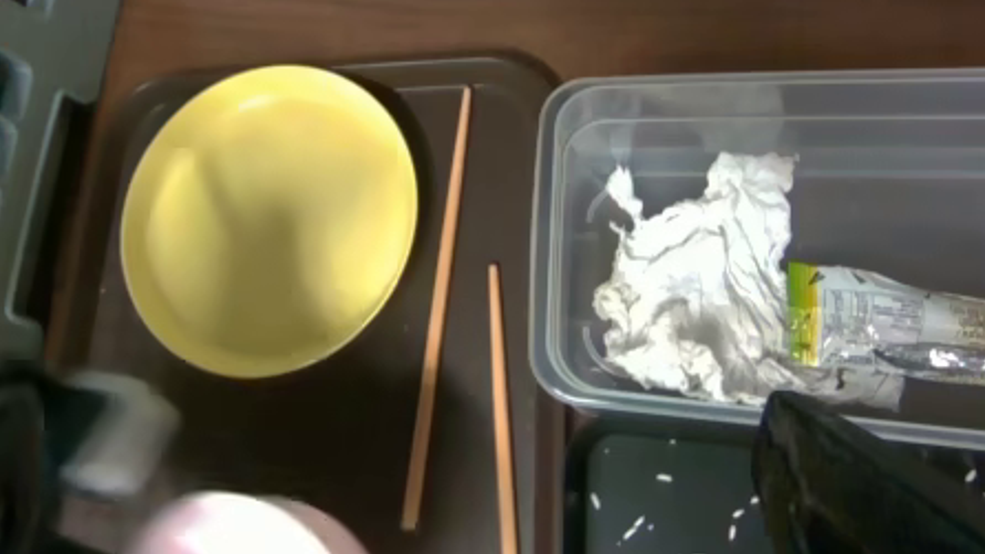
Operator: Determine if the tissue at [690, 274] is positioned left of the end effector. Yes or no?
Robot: no
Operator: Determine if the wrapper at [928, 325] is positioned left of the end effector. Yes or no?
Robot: no
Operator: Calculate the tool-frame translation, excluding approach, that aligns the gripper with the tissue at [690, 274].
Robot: 5.5 inches right, then 4.2 inches down
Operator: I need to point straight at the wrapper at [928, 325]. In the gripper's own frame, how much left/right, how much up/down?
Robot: 8.9 inches right, then 4.2 inches down
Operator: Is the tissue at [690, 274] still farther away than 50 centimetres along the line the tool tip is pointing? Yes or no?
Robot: no
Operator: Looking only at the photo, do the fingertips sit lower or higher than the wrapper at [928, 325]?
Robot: lower
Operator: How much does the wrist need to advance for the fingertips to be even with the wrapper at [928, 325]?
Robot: 7.1 inches
